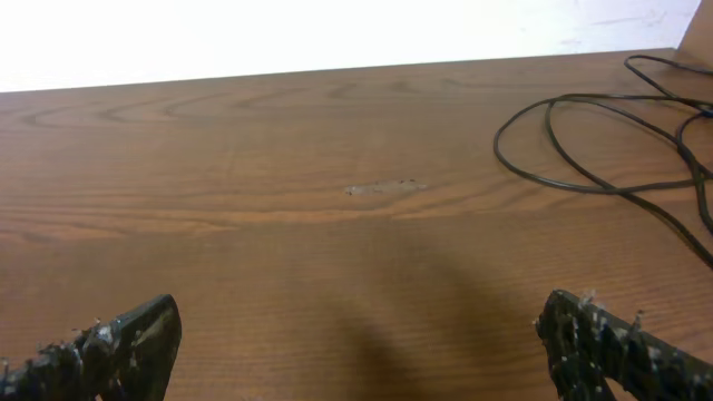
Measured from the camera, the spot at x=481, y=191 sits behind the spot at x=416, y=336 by eleven centimetres.
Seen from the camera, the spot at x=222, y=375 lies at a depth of twenty-three centimetres.
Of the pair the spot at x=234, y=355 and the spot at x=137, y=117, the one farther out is the spot at x=137, y=117.
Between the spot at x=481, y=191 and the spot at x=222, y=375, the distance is twenty-seven centimetres.
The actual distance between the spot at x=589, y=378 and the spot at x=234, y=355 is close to twenty-two centimetres.
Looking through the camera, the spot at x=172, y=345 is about ten centimetres away.
